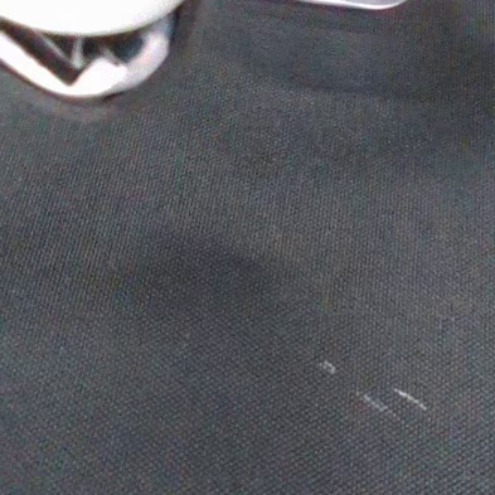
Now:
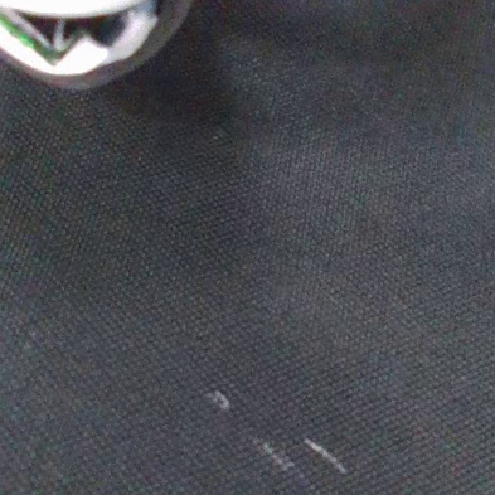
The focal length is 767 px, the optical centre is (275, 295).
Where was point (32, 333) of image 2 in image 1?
[187, 335]
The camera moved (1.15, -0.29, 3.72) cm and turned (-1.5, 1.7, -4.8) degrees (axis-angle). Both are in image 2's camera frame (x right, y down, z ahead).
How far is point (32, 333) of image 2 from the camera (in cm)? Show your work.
In image 1: (187, 335)
Lens distortion: small
Without the rotation = (187, 335) rotated by (1.5, -1.7, 4.8) degrees = (162, 307)
Parallax in x = 162 − 32 = 130 px
Pixels from centre = 162 − 275 = -113 px
Depth = (focal length × move right − pixels from centre × move ahead) / parallax = (767 × 1.15 − (-113) × 3.72) / 130 = (882.05 − (-420.36)) / 130 = 1302.41 / 130 = 10.0 cm
